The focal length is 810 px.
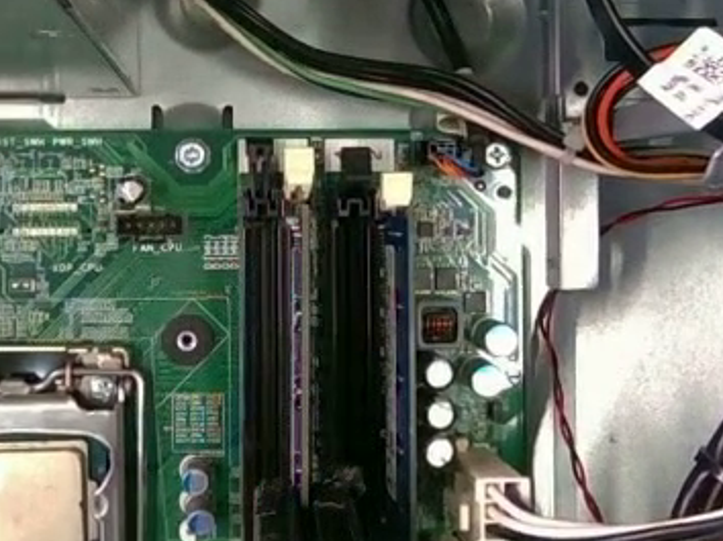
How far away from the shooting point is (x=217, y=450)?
192mm

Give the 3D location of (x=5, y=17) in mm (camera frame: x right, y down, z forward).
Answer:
(-49, -35, 105)

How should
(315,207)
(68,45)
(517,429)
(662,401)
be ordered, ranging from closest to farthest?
(68,45), (315,207), (517,429), (662,401)

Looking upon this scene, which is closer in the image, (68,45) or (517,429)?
(68,45)

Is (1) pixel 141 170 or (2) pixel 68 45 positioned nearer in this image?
(2) pixel 68 45

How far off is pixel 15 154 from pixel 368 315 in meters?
0.089

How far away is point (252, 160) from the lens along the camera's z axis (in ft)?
0.604

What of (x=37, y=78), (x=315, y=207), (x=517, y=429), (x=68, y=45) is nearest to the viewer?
(x=68, y=45)

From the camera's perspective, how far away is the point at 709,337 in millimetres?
229

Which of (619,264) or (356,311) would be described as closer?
(356,311)

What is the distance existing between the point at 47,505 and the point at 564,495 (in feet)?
0.418

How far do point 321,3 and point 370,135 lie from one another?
0.036m

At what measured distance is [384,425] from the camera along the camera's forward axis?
182 millimetres

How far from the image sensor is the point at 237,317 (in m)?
0.179

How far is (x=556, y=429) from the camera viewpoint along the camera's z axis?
21.7 cm

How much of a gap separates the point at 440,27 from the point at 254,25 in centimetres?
5.0

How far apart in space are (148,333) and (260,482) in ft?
0.143

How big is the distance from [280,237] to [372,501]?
0.192 feet

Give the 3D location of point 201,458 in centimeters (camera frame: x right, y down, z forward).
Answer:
(-3.8, 4.4, 19.1)

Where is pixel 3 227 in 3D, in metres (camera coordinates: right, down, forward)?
(-0.083, -0.010, 0.180)

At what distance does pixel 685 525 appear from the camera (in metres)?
0.159

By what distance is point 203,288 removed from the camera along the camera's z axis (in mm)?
189

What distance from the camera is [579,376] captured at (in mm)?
222
